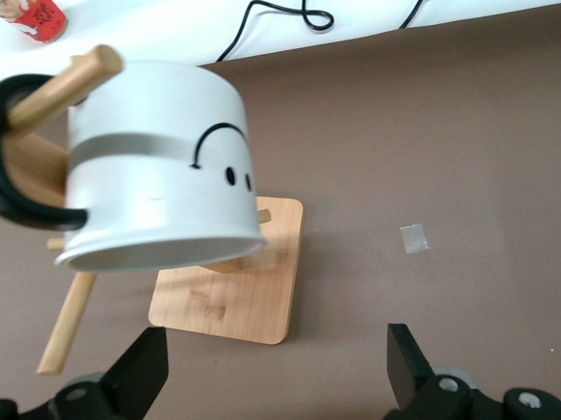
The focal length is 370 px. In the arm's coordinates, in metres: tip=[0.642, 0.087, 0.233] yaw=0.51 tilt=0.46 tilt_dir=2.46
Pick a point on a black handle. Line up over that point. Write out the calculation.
Black handle: at (9, 202)
Spot straight below the gripper: (336, 326)
Error right in the picture ≈ -0.078 m
Error up in the picture ≈ 0.046 m
Picture right, in the arm's axes = (cos(yaw), sin(yaw)) = (cos(0.51), sin(0.51)) = (0.873, 0.488)
Picture up, in the arm's axes = (-sin(yaw), cos(yaw)) = (-0.488, 0.873)
Move = error right * picture right + error up * picture up = -0.078 * (0.873, 0.488) + 0.046 * (-0.488, 0.873) = (-0.091, 0.002) m
New position = tip + move = (0.642, 0.087) + (-0.091, 0.002) = (0.551, 0.089) m
Distance to move = sqrt((-0.091)^2 + 0.002^2) = 0.091 m
Lined up already (within 0.02 m)? 0.091 >= 0.02, so no
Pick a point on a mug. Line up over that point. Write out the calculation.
Mug: at (161, 184)
Spot straight below the gripper: (336, 326)
Error right in the picture ≈ -0.038 m
Error up in the picture ≈ 0.058 m
Picture right, in the arm's axes = (cos(yaw), sin(yaw)) = (cos(0.51), sin(0.51)) = (0.873, 0.488)
Picture up, in the arm's axes = (-sin(yaw), cos(yaw)) = (-0.488, 0.873)
Move = error right * picture right + error up * picture up = -0.038 * (0.873, 0.488) + 0.058 * (-0.488, 0.873) = (-0.061, 0.032) m
New position = tip + move = (0.642, 0.087) + (-0.061, 0.032) = (0.581, 0.119) m
Distance to move = sqrt((-0.061)^2 + 0.032^2) = 0.069 m
Lined up already (within 0.02 m)? 0.069 >= 0.02, so no
